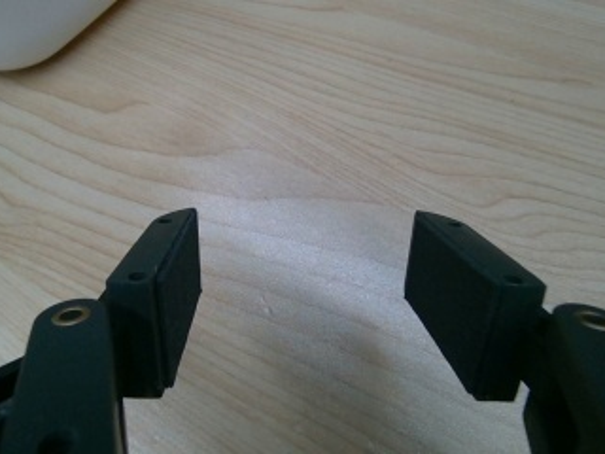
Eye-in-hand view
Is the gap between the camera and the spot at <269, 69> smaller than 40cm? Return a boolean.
True
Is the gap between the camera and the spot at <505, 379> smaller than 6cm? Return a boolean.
False
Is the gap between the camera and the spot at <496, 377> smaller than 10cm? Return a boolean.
True
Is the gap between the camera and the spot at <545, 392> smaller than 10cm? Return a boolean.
True
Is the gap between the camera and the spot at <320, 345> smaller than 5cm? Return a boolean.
False
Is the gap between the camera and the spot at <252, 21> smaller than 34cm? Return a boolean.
True
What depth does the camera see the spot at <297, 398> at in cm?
It's about 11.8cm away.
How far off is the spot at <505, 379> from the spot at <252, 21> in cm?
Best guess: 18.4cm.
